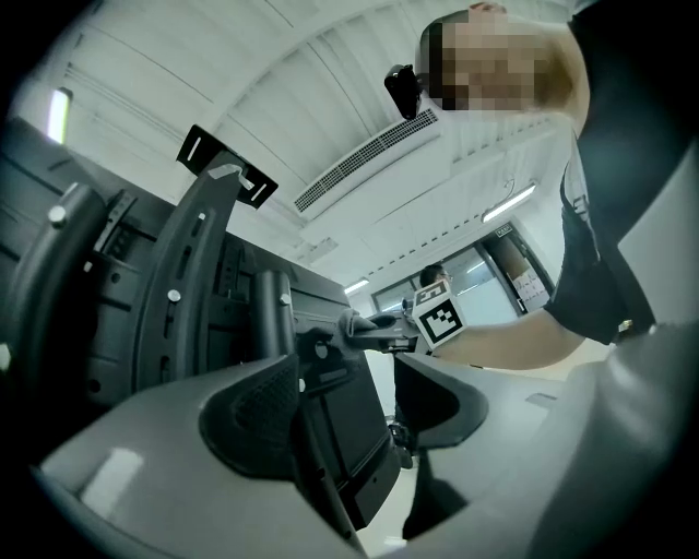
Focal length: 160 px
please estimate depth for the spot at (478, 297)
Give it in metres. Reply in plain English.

The depth of the spot at (478, 297) is 2.796m.

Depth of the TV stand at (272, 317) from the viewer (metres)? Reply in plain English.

The TV stand at (272, 317) sits 0.164m from the camera.

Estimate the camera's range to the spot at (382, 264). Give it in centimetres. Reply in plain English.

The depth of the spot at (382, 264) is 344.8cm.

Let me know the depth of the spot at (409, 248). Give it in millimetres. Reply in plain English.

Seen from the camera, the spot at (409, 248) lies at a depth of 3132mm.

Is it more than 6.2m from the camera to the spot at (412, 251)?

No

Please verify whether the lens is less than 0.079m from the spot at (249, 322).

No

